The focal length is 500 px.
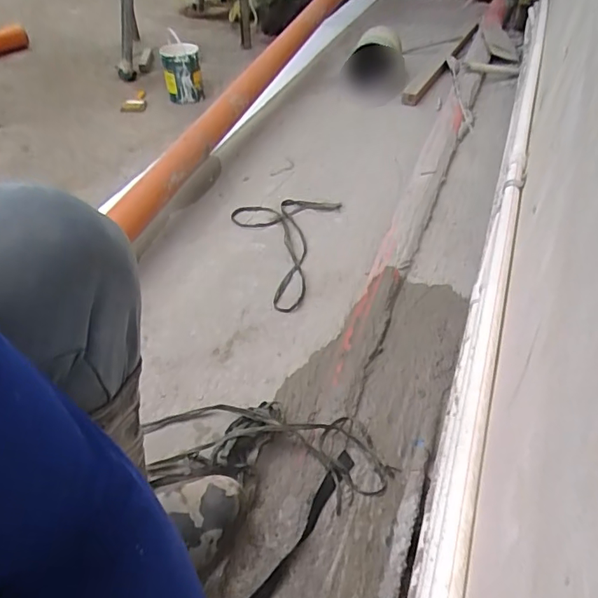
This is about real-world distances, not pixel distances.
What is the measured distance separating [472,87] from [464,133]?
1.157 feet

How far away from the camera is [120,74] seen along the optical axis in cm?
205.8

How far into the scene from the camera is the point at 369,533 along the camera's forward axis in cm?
69.9

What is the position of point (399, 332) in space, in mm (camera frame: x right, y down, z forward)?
(194, 64, 959)

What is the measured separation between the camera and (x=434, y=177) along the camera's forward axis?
1.330 meters

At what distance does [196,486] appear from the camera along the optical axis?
0.693 meters

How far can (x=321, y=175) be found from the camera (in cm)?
139.9

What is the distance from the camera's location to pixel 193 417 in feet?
2.759

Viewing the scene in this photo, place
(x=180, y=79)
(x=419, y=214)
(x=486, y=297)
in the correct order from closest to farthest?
(x=486, y=297) < (x=419, y=214) < (x=180, y=79)

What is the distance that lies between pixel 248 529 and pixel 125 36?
6.724ft

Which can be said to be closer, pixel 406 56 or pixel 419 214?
pixel 419 214

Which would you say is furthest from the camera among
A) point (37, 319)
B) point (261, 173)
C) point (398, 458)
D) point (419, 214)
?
point (261, 173)

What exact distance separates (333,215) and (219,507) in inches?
31.44

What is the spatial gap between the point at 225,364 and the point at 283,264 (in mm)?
299

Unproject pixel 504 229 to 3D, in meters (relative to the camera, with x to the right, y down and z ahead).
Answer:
(0.321, -0.109, 0.781)

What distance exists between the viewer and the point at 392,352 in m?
0.926

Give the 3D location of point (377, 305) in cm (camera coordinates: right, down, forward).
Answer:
(15.7, 1.3, 99.6)

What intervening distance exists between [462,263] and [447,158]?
0.407m

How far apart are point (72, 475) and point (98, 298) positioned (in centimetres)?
15.9

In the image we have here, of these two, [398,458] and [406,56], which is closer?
[398,458]

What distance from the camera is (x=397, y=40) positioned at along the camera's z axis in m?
2.027

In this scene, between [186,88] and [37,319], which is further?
[186,88]

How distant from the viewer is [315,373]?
2.969 ft
